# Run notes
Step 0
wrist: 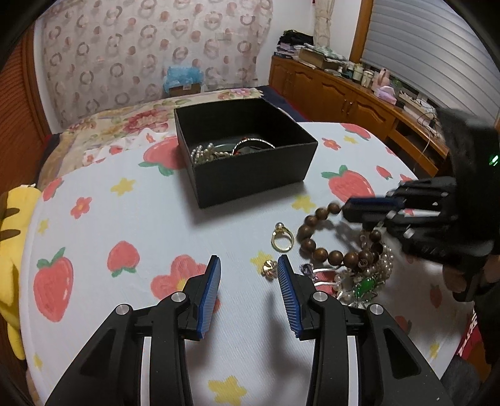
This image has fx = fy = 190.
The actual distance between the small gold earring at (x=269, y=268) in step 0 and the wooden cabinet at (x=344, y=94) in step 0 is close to 152.3 centimeters.
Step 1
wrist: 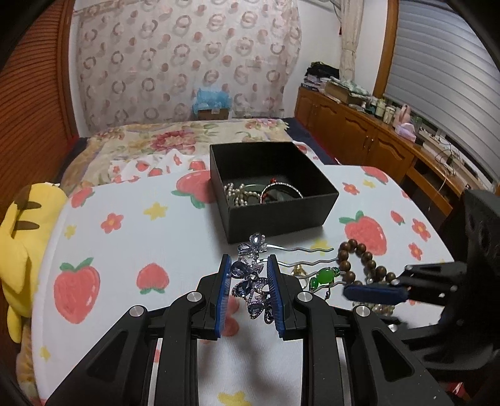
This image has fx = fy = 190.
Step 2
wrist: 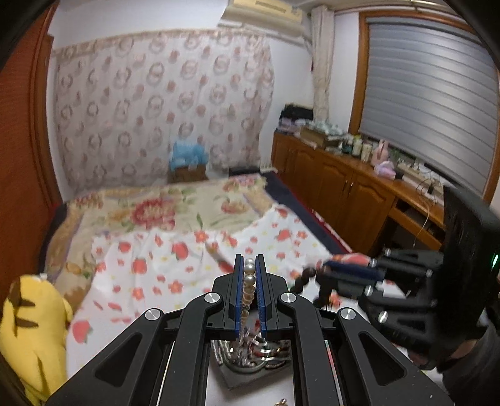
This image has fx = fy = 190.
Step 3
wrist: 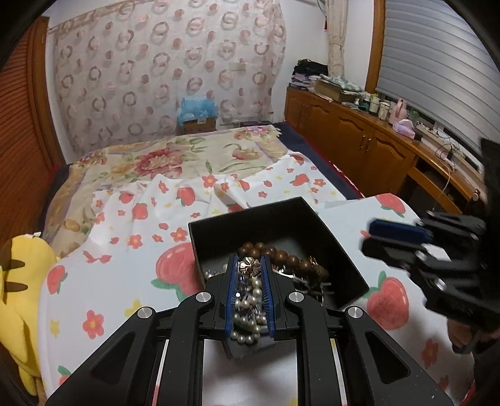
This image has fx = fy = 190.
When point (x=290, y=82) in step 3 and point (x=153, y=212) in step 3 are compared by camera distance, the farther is point (x=290, y=82) in step 3.
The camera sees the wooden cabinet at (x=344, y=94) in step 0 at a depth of 112.3 centimeters.
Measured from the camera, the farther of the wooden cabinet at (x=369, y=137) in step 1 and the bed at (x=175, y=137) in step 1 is the wooden cabinet.
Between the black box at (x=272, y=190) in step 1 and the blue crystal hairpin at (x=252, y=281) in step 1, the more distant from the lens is the black box.
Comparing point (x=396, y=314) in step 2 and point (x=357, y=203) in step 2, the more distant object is point (x=357, y=203) in step 2.
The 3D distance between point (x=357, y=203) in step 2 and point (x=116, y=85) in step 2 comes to 229.4 centimeters.
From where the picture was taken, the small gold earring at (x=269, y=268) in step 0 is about 15.2 centimeters away.
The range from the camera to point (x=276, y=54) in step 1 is 147.2 centimeters.
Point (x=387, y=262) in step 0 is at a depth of 15.6 centimeters.
